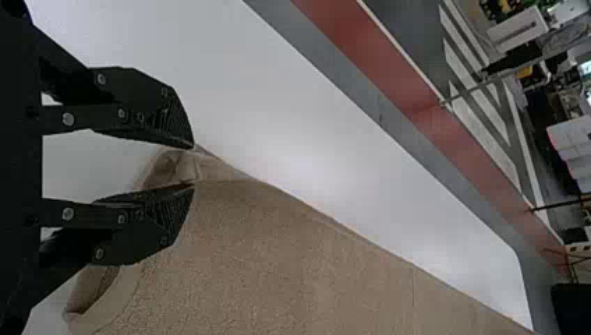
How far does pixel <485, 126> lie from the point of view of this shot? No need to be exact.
4.5 metres.
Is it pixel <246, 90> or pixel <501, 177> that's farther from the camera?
Pixel <501, 177>.
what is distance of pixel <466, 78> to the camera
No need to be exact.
4.5 metres.
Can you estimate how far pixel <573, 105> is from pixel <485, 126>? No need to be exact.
5.7 metres.
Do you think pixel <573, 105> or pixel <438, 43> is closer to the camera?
Pixel <438, 43>.
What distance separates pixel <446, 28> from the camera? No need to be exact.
4.8 metres.
